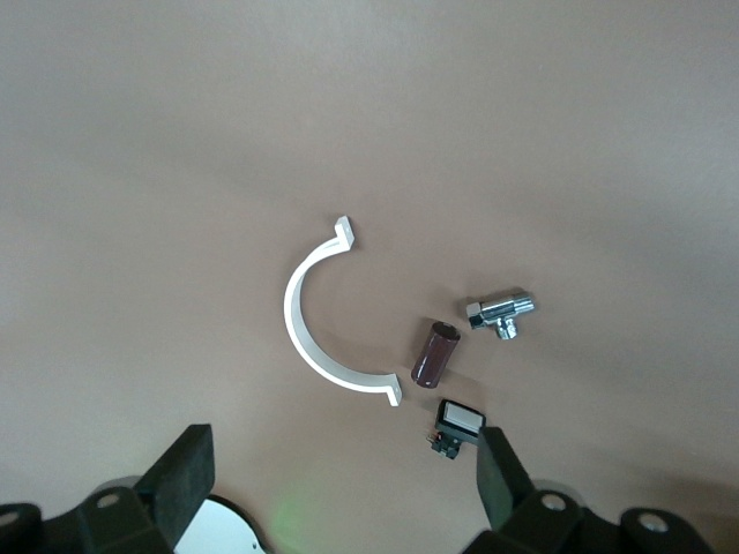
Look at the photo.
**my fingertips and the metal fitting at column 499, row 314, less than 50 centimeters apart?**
yes

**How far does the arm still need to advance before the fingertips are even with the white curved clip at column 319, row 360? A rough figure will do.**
30 centimeters

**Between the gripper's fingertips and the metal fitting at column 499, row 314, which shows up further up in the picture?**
the metal fitting at column 499, row 314

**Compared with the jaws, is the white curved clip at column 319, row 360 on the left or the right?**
left

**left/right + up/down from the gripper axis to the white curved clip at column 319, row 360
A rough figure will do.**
left 5 centimeters and down 5 centimeters

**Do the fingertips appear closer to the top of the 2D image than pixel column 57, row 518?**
yes

